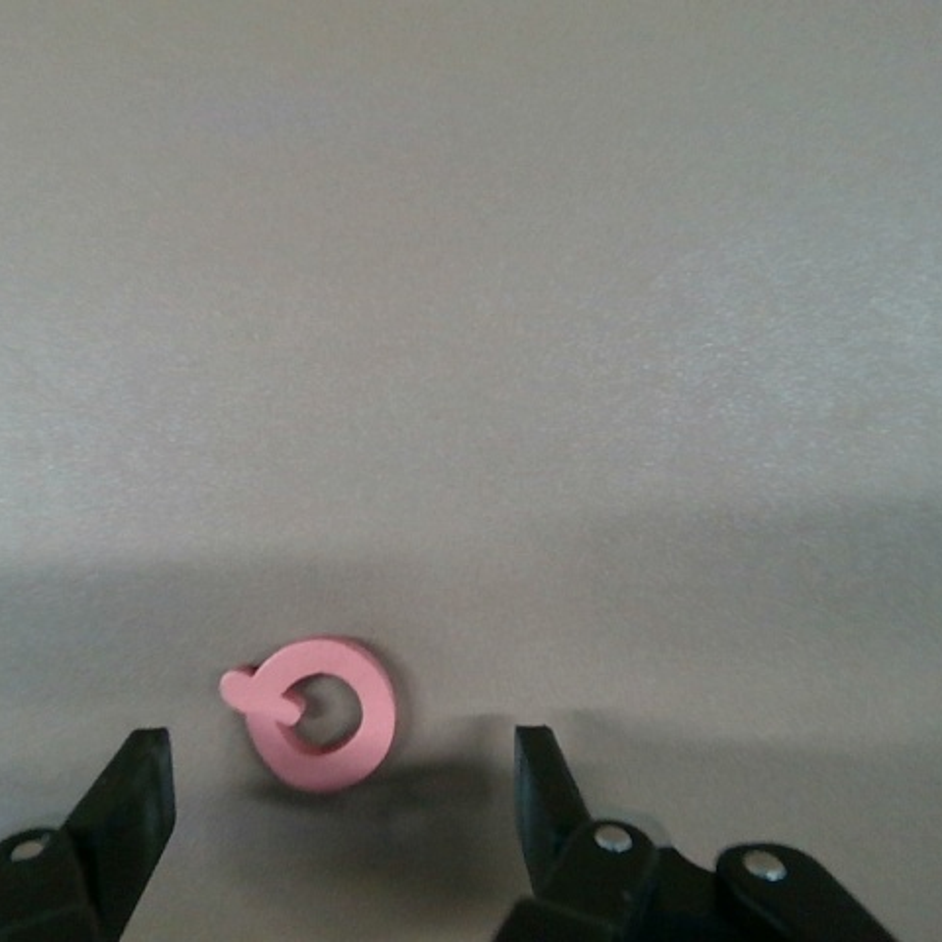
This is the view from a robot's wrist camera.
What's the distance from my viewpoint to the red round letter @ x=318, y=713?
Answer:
Roughly 0.17 metres
